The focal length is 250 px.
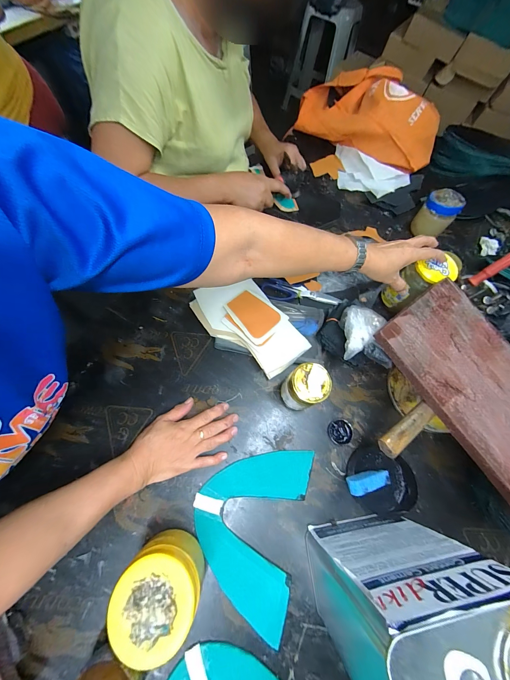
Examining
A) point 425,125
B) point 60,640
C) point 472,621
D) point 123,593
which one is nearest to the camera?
point 472,621

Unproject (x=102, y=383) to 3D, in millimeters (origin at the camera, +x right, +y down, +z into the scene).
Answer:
(-271, 74, 458)

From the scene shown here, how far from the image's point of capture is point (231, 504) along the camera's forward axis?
1.344 feet

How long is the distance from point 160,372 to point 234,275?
268mm

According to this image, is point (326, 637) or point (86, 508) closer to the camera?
point (86, 508)

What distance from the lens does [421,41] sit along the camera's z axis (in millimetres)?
837

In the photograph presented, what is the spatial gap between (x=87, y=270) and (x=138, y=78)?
0.401m

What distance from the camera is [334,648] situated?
14.25 inches

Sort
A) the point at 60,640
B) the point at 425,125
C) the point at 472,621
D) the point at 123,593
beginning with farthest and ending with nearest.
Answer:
the point at 425,125
the point at 60,640
the point at 123,593
the point at 472,621

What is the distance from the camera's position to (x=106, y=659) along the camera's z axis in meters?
0.310

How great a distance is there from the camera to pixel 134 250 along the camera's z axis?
0.641 ft

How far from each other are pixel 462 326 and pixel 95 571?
0.632 m

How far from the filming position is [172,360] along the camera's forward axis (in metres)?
0.481

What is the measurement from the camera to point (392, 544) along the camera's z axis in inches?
12.44

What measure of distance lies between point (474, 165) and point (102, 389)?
1065mm

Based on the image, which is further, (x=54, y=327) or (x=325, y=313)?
(x=325, y=313)

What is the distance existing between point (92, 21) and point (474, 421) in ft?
2.535

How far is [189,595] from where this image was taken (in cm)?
29.8

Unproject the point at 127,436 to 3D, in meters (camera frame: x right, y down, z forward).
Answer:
(-0.211, 0.157, 0.432)

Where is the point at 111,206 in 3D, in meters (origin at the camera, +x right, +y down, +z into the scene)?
(-0.102, -0.096, 0.177)

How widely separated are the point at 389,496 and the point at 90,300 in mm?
645

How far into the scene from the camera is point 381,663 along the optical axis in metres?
0.332

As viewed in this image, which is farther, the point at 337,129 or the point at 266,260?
the point at 337,129
